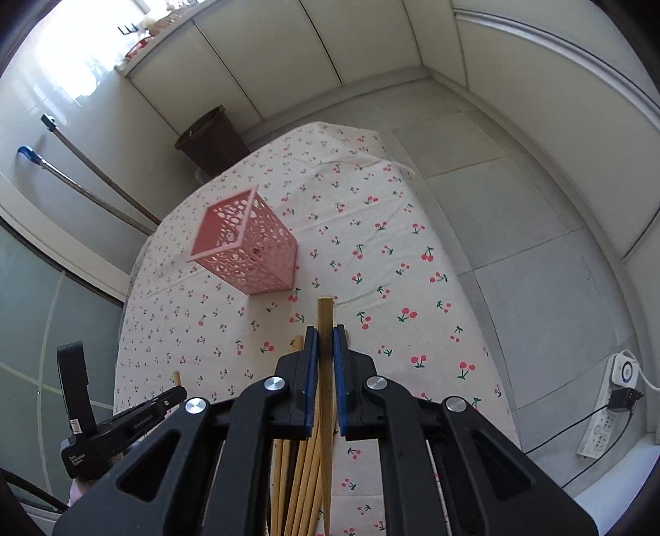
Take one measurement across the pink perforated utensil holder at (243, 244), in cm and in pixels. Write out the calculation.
True span: about 9.5 cm
Opposite edges: (228, 284), (271, 210)
Span in pixels = sqrt((271 - 228)^2 + (284 - 210)^2) = 86 px
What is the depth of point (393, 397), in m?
0.069
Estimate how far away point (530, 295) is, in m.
0.385
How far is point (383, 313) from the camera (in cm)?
23.4
